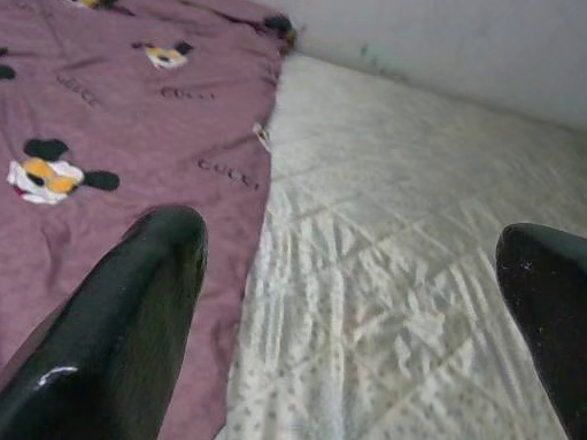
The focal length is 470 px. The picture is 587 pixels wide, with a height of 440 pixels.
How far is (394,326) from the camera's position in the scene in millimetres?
580

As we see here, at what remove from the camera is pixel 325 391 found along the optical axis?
0.486 meters

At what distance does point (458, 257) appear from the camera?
72.7 cm

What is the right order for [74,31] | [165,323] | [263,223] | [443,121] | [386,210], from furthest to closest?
1. [443,121]
2. [74,31]
3. [386,210]
4. [263,223]
5. [165,323]

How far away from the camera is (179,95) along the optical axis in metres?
0.862

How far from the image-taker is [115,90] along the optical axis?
824 mm

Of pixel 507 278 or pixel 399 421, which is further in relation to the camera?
pixel 399 421

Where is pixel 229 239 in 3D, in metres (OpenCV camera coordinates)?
(-0.080, 0.024, 0.596)

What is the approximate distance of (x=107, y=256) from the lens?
0.080 metres

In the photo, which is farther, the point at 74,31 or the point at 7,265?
the point at 74,31

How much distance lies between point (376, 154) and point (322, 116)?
158 millimetres

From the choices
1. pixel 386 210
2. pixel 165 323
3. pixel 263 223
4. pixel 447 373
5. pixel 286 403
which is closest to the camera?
pixel 165 323

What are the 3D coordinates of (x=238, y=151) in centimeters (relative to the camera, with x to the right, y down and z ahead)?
(-8.8, -11.1, 76.0)

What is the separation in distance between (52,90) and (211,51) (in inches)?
14.45

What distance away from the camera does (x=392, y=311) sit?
0.599 metres

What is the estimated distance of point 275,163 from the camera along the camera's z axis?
81.0cm

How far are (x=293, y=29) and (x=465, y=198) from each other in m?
0.648

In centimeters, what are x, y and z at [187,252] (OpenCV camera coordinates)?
(-2.0, 0.6, 9.0)

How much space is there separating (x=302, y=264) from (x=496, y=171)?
24.39 inches

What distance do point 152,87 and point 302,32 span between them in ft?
1.909

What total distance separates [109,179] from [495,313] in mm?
558

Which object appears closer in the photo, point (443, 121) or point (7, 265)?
point (7, 265)

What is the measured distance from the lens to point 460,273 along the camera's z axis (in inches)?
27.38
